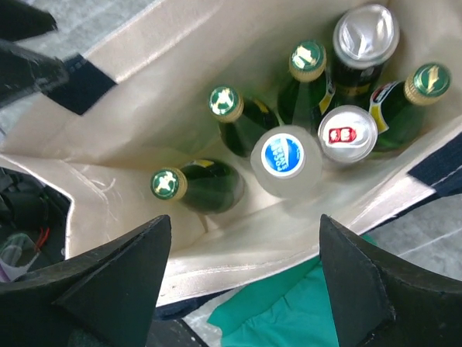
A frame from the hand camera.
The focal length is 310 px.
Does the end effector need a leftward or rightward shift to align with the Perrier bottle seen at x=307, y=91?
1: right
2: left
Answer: 1
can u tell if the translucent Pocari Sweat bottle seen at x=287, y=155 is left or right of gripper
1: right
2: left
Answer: 1
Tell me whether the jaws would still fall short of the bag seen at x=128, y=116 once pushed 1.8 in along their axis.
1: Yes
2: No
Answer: 1
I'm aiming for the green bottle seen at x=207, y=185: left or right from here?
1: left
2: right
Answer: 1
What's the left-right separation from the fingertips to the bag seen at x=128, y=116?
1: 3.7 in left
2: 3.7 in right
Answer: 1
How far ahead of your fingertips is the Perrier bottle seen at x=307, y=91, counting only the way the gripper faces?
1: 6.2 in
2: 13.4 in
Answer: 1
